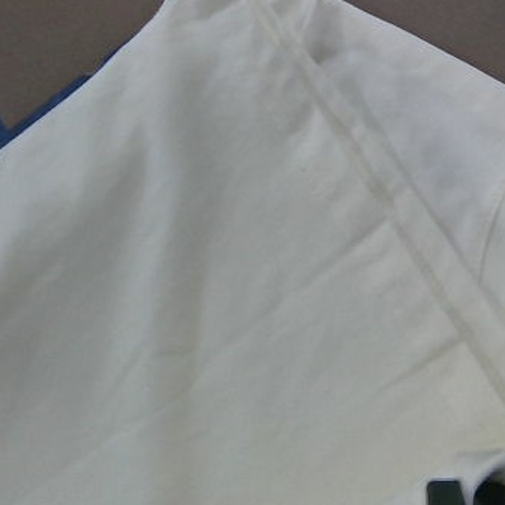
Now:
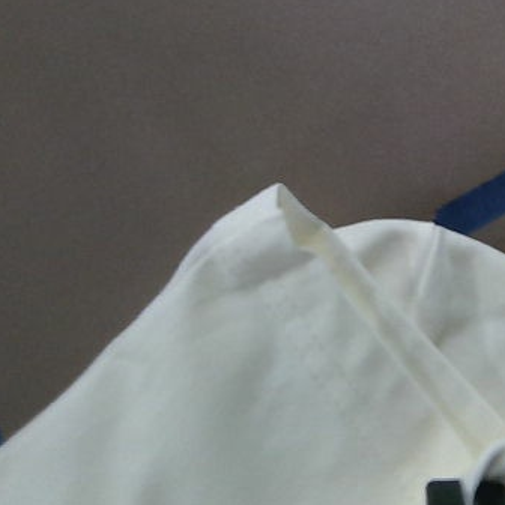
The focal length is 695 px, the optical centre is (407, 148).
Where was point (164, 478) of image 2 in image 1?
[101, 128]
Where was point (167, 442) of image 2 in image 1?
[101, 107]
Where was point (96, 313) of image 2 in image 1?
[52, 43]
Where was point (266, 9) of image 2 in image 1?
out of view
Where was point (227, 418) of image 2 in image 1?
[135, 87]
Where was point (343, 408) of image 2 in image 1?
[200, 67]
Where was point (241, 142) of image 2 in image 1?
out of view
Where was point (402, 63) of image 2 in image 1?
out of view
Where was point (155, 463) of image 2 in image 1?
[95, 120]
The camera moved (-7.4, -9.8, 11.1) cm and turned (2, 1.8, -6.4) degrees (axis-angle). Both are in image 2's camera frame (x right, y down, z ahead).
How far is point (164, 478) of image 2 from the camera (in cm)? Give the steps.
Match in image 1: (101, 128)
Lens distortion: small
Corrected for the turn = (101, 128) rotated by (-2, -1.8, 6.4) degrees = (78, 116)
Disparity in y = 116 - 478 = -362 px
Pixels from centre = 116 - 148 = -32 px
Depth = (focal length * move down - pixels from centre * move ahead) / disparity = (695 * (-9.8) - (-32) * 11.1) / (-362) = (-6811 - (-355.2)) / (-362) = -6455.8 / (-362) = 17.8 cm
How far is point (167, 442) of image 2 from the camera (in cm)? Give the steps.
Match in image 1: (101, 107)
Lens distortion: small
Corrected for the turn = (101, 107) rotated by (-2, -1.8, 6.4) degrees = (81, 95)
Disparity in y = 95 - 442 = -347 px
Pixels from centre = 95 - 148 = -53 px
Depth = (focal length * move down - pixels from centre * move ahead) / disparity = (695 * (-9.8) - (-53) * 11.1) / (-347) = (-6811 - (-588.3)) / (-347) = -6222.7 / (-347) = 17.9 cm
